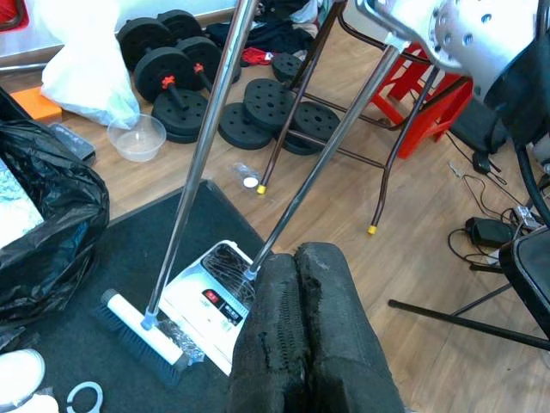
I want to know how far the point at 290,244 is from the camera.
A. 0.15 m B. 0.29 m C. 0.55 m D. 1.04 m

D.

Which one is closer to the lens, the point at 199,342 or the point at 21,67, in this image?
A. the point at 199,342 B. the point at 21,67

A.

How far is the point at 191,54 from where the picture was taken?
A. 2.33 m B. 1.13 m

B.

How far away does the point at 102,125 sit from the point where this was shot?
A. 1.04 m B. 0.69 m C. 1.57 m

A.

